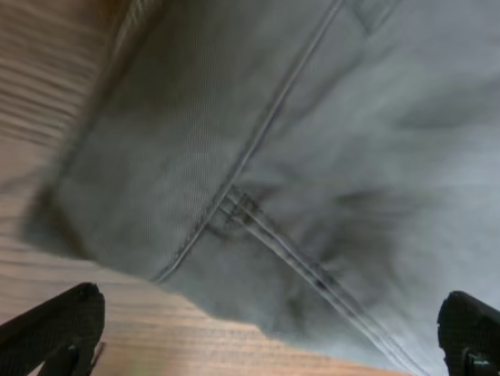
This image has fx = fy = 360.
Query: Could you tell me the side and height adjustment to line the gripper up with the grey cloth located at (363, 142)?
Result: right by 1.2in; up by 1.1in
Query: Along the approach vector, what's the offset from the TCP to the grey cloth located at (363, 142)?
Result: 1.7in
